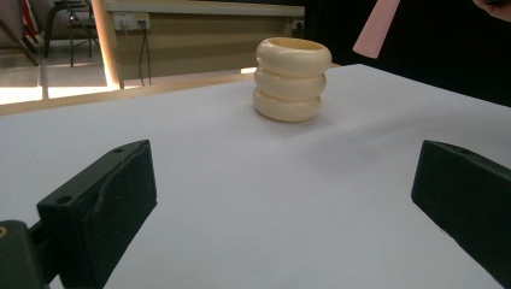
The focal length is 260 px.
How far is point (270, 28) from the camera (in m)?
1.782
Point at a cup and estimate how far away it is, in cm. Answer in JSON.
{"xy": [292, 78], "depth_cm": 34.0}
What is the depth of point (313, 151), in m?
0.314
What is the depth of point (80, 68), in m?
2.651
